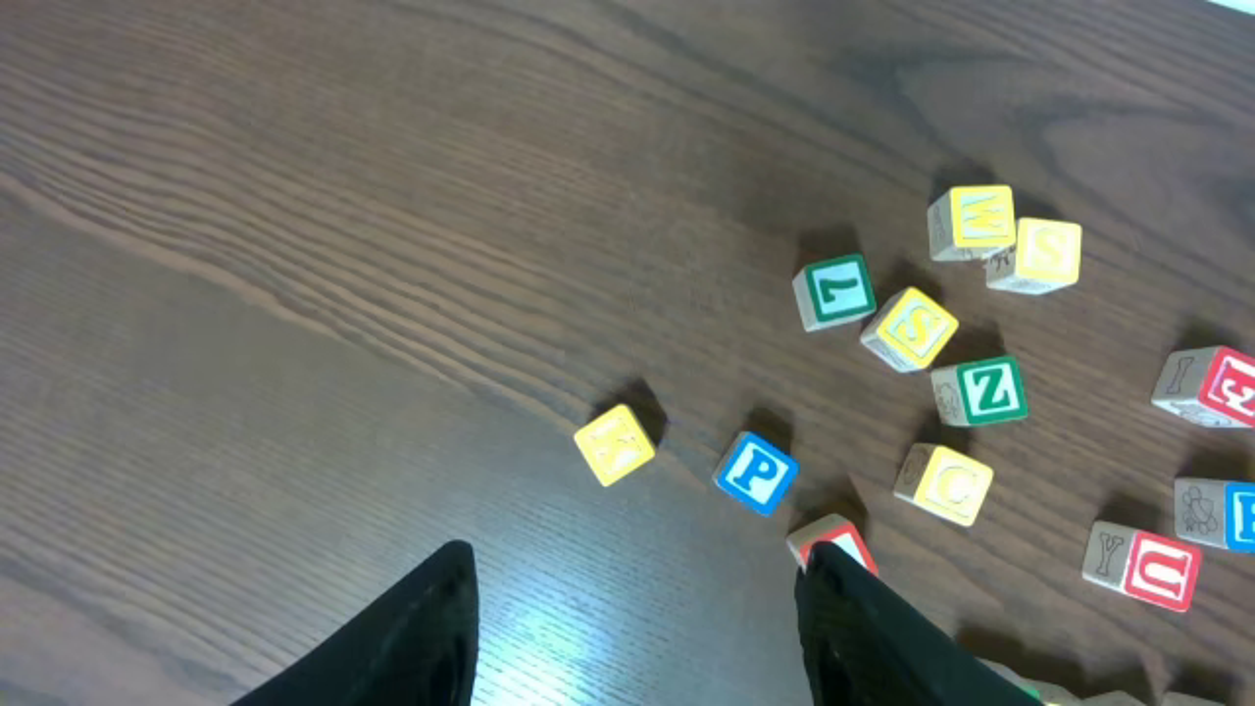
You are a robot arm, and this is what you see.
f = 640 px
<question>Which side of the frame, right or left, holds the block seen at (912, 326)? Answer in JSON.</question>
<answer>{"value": "right"}</answer>
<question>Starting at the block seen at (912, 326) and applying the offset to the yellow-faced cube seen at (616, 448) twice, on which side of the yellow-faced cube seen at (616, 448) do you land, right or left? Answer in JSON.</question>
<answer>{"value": "left"}</answer>
